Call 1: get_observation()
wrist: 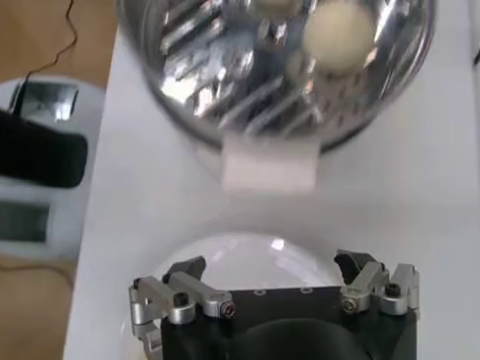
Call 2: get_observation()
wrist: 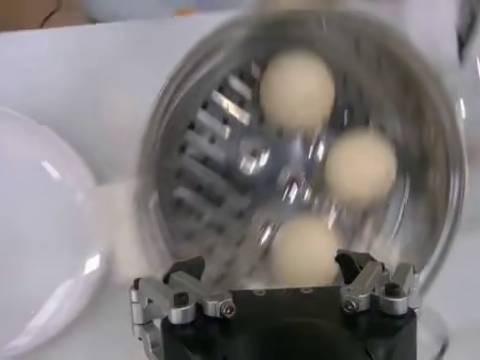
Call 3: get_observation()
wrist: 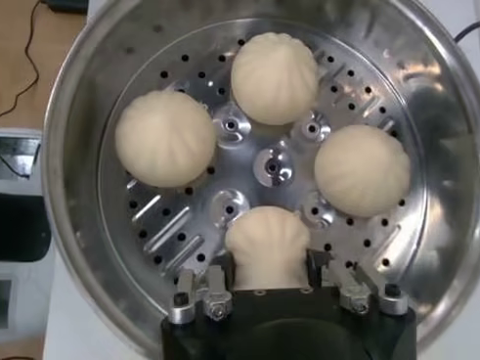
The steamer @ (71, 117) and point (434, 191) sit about 28 cm from each other.
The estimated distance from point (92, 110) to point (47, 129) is 5 cm.
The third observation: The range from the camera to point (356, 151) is 23 cm.
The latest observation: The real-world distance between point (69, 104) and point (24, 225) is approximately 77 cm.
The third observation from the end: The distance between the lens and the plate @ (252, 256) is 45 cm.
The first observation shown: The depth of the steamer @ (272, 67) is 35 cm.
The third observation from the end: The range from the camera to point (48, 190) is 95 cm.
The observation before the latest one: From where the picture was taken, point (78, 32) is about 42 cm away.
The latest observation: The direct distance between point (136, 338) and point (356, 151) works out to 19 cm.
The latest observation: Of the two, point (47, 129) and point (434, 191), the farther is point (434, 191).
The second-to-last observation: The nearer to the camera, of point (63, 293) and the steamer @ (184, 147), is the steamer @ (184, 147).
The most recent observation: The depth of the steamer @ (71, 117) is 22 cm.
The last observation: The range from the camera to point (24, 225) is 83 cm.
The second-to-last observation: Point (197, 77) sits 30 cm from the camera.
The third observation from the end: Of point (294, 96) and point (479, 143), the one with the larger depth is point (479, 143).
